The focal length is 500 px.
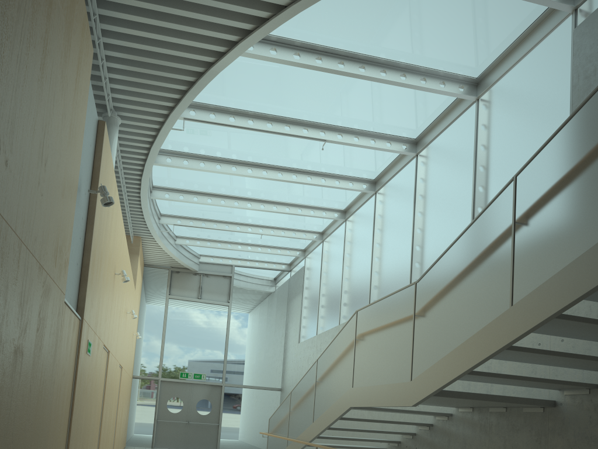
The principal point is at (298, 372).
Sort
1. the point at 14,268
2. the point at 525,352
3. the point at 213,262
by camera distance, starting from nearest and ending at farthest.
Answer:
the point at 14,268, the point at 525,352, the point at 213,262

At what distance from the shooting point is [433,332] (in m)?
4.57

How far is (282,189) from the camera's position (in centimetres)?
1076

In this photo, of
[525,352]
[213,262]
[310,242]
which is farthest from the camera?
[213,262]

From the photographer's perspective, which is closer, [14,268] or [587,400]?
[14,268]

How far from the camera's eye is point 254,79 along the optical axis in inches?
274

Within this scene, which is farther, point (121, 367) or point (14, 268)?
point (121, 367)

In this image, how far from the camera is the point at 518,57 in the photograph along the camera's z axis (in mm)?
6201

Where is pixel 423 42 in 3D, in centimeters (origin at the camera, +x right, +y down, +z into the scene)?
(155, -413, 622)

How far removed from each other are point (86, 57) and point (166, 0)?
178 cm

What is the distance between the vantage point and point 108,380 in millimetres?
8009

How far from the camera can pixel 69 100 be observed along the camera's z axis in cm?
344

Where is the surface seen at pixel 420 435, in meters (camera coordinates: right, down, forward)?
(1.87, 0.95, 7.60)

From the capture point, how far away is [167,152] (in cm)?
912

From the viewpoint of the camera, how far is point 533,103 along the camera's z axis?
19.3ft

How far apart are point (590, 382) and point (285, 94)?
226 inches

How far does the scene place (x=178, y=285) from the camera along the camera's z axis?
1583 centimetres

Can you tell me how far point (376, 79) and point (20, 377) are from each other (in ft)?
19.8

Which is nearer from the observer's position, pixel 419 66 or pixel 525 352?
pixel 525 352

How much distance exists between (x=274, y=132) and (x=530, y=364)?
5386 mm

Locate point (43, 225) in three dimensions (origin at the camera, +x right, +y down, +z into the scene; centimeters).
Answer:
(-158, -91, 306)

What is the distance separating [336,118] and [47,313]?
6292 millimetres

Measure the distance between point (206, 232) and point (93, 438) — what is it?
338 inches
